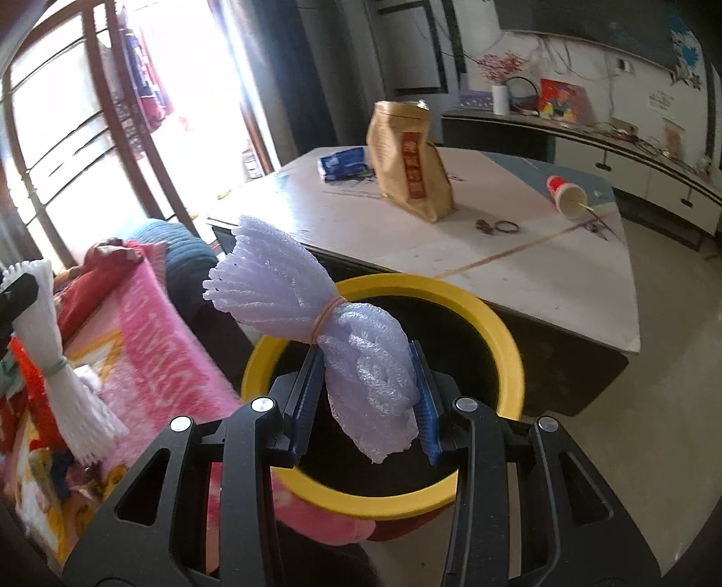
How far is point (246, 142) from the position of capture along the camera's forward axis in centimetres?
249.4

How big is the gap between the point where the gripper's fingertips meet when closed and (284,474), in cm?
13.5

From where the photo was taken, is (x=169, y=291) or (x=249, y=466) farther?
(x=169, y=291)

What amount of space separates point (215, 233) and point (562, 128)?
180.8 centimetres

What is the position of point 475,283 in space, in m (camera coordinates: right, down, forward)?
(0.183, -0.007, 0.420)

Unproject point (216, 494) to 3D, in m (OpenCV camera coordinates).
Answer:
(-0.104, 0.150, 0.139)

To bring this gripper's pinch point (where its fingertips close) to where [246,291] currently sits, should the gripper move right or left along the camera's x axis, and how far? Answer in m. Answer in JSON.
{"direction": "left", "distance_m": 0.057}

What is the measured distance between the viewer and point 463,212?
57.2 centimetres

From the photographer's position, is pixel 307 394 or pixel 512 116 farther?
pixel 512 116

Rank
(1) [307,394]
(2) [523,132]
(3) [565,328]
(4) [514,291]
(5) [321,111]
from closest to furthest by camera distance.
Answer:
(1) [307,394] < (3) [565,328] < (4) [514,291] < (2) [523,132] < (5) [321,111]

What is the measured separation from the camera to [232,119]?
2079 millimetres

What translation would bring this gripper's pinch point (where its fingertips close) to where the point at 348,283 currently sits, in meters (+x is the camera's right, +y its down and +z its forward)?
(-0.017, -0.042, 0.221)

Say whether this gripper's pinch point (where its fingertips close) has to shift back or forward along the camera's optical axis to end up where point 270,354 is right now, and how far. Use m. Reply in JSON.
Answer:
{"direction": "forward", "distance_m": 0.158}

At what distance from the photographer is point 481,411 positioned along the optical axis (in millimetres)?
73

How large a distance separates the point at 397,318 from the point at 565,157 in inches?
60.55

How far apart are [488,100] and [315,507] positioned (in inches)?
81.66

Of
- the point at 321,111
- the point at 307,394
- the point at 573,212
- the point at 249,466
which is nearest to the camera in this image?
the point at 249,466

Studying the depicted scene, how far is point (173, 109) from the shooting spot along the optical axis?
150.5cm

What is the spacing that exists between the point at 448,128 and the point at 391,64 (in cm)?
78.4

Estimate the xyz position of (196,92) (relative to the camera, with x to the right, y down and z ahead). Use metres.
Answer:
(-1.386, -1.639, 1.597)

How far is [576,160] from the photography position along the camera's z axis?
3.533 feet

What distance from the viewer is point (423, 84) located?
1.680m

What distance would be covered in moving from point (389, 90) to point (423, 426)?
2215 mm

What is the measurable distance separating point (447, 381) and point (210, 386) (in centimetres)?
23.3

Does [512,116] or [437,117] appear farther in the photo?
[437,117]

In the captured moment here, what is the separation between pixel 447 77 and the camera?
1544mm

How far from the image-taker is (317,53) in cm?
142.4
